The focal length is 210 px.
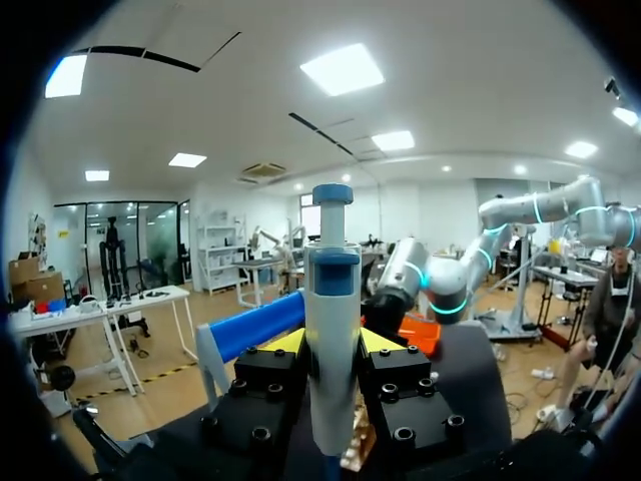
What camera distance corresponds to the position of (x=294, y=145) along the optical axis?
308.4cm

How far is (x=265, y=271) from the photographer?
5186mm

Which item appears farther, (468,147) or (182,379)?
(468,147)

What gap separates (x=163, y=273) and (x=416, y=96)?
6.378 metres

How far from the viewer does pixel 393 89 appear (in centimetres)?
166.6

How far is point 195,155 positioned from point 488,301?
17.969 ft

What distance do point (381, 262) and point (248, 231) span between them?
3831mm

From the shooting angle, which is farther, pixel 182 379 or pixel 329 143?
pixel 329 143

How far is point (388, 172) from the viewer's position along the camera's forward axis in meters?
4.553

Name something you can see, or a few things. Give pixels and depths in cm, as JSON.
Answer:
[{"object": "blue plunger cap", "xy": [333, 291], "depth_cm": 9.1}]

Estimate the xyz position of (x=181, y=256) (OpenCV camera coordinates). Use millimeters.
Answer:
(-4112, 143, 4816)

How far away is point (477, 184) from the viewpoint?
432.4 cm

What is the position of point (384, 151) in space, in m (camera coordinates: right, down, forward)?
(0.962, -1.802, 3.496)

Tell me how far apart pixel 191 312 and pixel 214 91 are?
10.481ft

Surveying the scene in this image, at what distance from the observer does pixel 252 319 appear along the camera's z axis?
1.205 feet

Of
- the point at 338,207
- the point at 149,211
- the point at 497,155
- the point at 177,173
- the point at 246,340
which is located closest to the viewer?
the point at 338,207

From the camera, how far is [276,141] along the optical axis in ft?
9.350

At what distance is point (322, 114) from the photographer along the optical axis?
7.240ft
